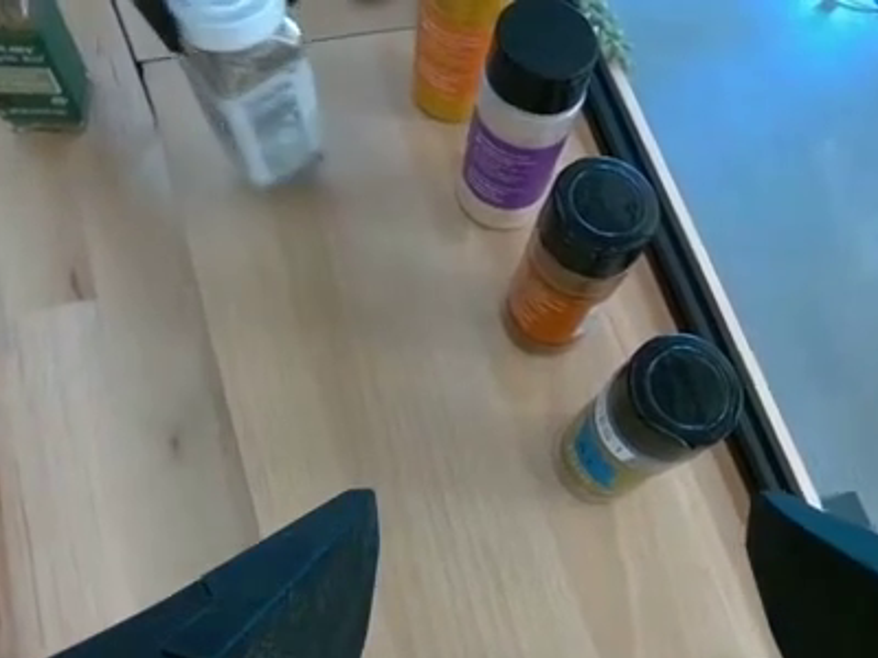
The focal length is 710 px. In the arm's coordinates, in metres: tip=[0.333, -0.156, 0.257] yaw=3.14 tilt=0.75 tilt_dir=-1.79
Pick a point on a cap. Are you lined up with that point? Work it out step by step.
Cap: pixel (543, 55)
Going straight down, the gripper lands at: (426, 622)
Error right in the image: about 0.028 m
Error up in the image: about 0.212 m
Image right, in the arm's axes = (cos(yaw), sin(yaw)) = (cos(3.14), sin(3.14)) = (-1.000, 0.002)
Image up, in the arm's axes = (-sin(yaw), cos(yaw)) = (-0.002, -1.000)
Move = error right * image right + error up * image up = 0.028 * (-1.000, 0.002) + 0.212 * (-0.002, -1.000) = (-0.028, -0.212) m
Goal = tip + move = (0.333, -0.156) + (-0.028, -0.212) = (0.305, -0.368) m
Length of the move = sqrt((-0.028)^2 + (-0.212)^2) = 0.214 m
Lined up (within 0.02 m)? 0.214 >= 0.02, so no
